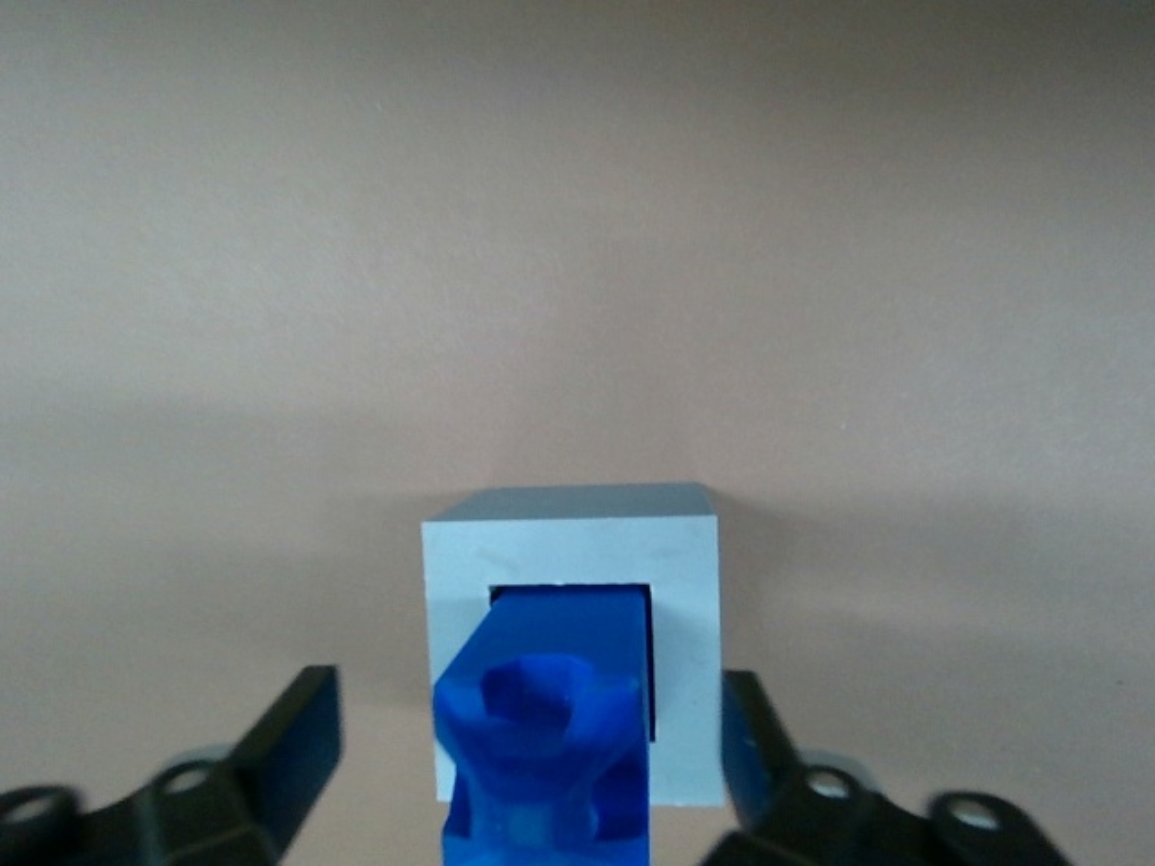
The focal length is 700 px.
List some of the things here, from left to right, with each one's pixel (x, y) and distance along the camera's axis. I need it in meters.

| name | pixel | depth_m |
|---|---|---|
| blue plastic peg | [542, 715] | 0.159 |
| light blue square block | [663, 536] | 0.207 |

